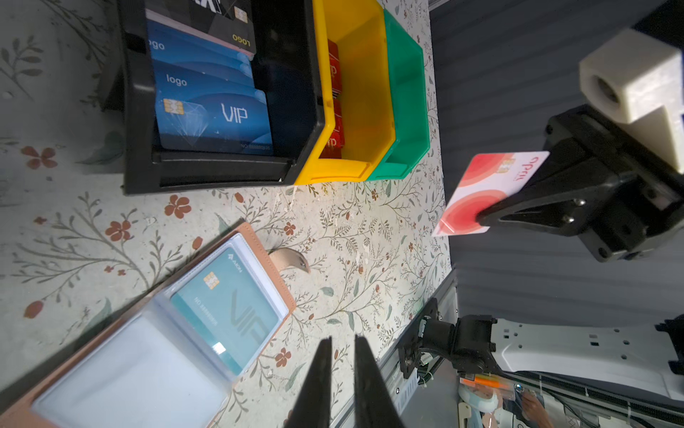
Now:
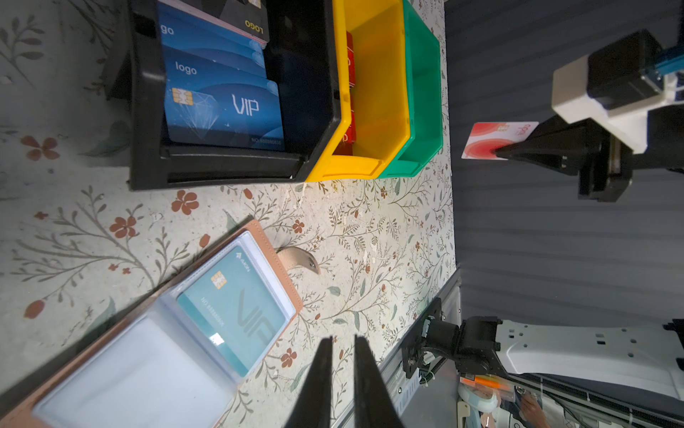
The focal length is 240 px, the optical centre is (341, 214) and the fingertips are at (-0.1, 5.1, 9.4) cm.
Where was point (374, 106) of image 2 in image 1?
[360, 112]
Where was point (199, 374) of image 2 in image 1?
[194, 372]
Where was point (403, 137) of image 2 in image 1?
[389, 140]
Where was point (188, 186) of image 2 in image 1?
[180, 190]
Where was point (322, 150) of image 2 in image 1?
[308, 154]
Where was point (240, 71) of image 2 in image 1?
[229, 81]
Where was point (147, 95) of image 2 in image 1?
[139, 106]
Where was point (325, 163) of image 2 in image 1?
[312, 167]
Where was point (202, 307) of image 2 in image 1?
[195, 307]
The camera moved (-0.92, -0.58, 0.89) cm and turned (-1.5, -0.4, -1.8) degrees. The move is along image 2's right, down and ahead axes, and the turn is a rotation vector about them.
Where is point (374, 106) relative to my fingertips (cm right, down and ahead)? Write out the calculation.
In image 1: (360, 112)
Lens distortion: small
Corrected for the turn = (360, 112) rotated by (1.5, 0.4, 1.8) degrees = (365, 105)
Parallax in x = 365 - 374 = -9 px, too small to triangulate
Depth by eye ≈ 28.5 cm
Right of the camera ≈ 3.9 cm
Down from the camera ≈ -11.9 cm
Offset = (right, down, depth) - fingertips = (3.9, -11.9, 28.5) - (-0.1, 5.1, 9.4) = (4.0, -17.0, 19.1) cm
Would the fingertips close on that exact spot? no
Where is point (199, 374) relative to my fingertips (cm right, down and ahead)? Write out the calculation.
In image 1: (194, 372)
Lens distortion: small
Corrected for the turn = (194, 372) rotated by (1.5, 0.4, 1.8) degrees = (194, 358)
Parallax in y = 358 - 374 = -16 px
Pixels from centre = 358 - 214 = 144 px
Depth = (focal length * move down - pixels from centre * move ahead) / parallax = (240 * (-0.58) - 144 * 0.89) / (-16) = (-139.2 - 128.16) / (-16) = -267.36 / (-16) = 16.7 cm
Right of the camera ≈ -9.9 cm
Down from the camera ≈ 10.4 cm
Offset = (right, down, depth) - fingertips = (-9.9, 10.4, 16.7) - (-0.1, 5.1, 9.4) = (-9.8, 5.3, 7.3) cm
Would the fingertips close on that exact spot? no
